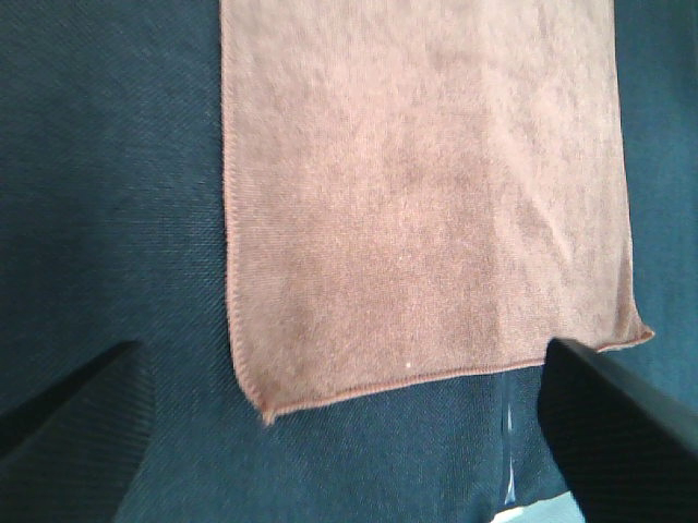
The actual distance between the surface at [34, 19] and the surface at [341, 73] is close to 12 centimeters.
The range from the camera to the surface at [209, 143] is 21 centimeters.
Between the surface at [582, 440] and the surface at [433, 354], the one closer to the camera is the surface at [582, 440].
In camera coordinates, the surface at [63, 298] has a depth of 18 centimeters.
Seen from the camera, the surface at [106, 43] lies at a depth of 19 centimeters.
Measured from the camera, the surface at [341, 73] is 25 centimeters away.
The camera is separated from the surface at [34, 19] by 18 centimeters.
